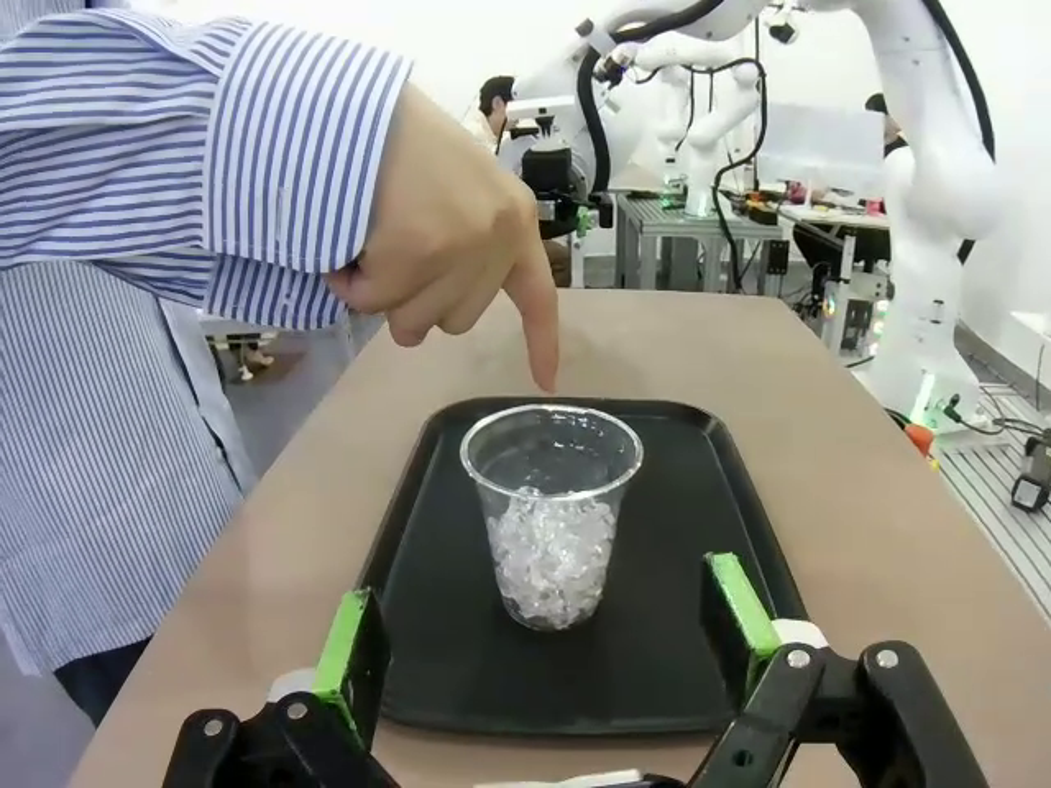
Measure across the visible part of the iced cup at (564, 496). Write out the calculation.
True size ~ 12.1 cm
Edge pixels: (538, 404), (596, 606)
Size in the image = sqrt((596 - 538)**2 + (606 - 404)**2) = 210 px
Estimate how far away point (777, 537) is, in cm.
37.7
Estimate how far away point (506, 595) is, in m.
0.329
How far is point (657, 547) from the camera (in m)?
0.395
